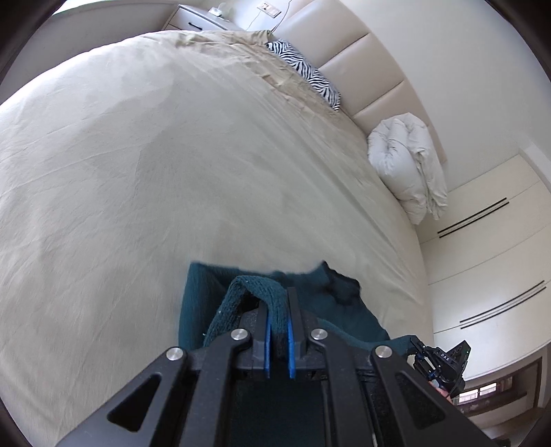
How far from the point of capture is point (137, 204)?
5.97 inches

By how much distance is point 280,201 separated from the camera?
0.307m

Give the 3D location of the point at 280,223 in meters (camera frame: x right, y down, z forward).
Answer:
(0.007, -0.014, 0.285)

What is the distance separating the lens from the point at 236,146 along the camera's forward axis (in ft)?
0.929

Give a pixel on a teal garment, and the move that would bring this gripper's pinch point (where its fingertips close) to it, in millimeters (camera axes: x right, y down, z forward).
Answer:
(331, 303), offset (81, 64, 153)

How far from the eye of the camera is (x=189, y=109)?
0.242 metres

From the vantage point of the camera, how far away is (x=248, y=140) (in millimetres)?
313

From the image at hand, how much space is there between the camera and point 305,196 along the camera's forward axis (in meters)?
0.368

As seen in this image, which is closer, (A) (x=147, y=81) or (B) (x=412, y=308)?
(A) (x=147, y=81)

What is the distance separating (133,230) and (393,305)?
59.8 cm

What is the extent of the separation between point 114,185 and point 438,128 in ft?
7.147

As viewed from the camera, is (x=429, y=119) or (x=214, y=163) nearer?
(x=214, y=163)

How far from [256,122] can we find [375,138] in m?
1.193

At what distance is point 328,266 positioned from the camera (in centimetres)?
30.7

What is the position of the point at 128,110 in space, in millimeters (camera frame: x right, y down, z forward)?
(-172, -146, 169)

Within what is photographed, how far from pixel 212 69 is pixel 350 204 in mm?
480

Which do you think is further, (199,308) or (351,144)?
(351,144)

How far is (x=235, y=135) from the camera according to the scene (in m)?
0.295
